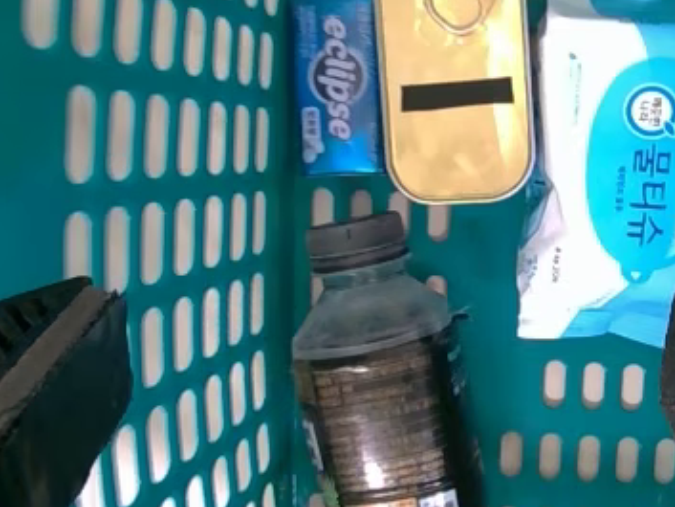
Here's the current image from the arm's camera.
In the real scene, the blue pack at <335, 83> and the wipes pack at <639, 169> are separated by 0.129 meters, point to point.
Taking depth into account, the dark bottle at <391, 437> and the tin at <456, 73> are 0.140 meters apart.
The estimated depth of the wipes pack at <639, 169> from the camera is 0.266 meters.
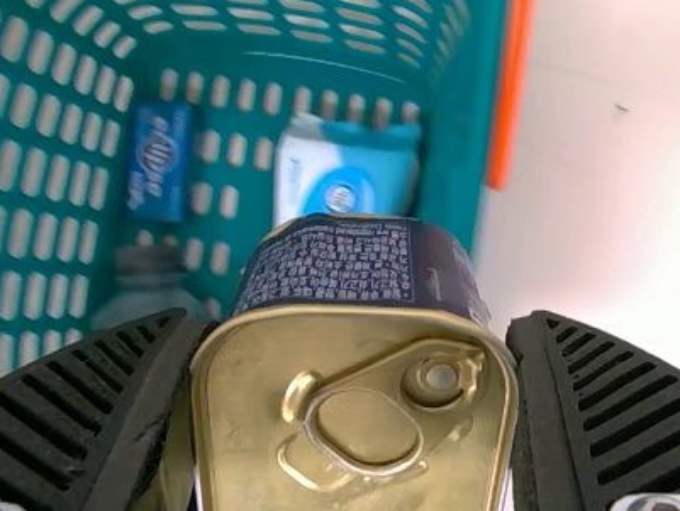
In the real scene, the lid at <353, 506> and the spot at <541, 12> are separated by 0.249 meters, point to point.
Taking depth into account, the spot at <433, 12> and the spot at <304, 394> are 0.266 meters apart.
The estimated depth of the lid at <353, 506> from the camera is 0.114 meters.
